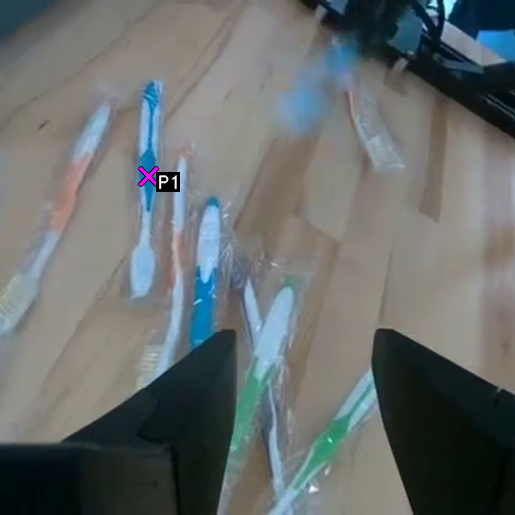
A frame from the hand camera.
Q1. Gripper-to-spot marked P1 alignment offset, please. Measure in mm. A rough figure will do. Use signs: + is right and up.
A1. [-93, 3]

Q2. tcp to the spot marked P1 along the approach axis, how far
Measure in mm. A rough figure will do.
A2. 214

